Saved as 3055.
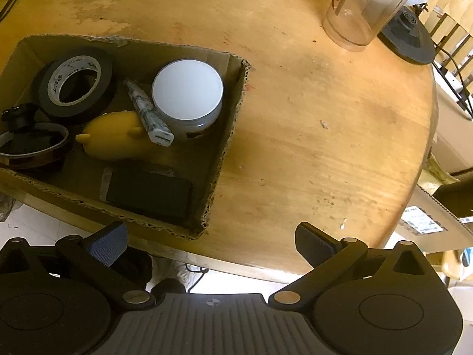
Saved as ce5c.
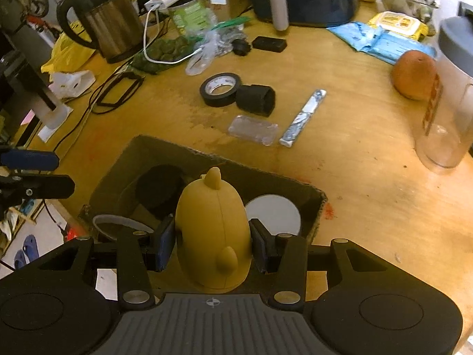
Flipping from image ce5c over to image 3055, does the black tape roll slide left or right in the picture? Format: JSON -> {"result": "left"}
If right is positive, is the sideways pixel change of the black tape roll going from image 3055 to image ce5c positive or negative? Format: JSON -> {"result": "positive"}
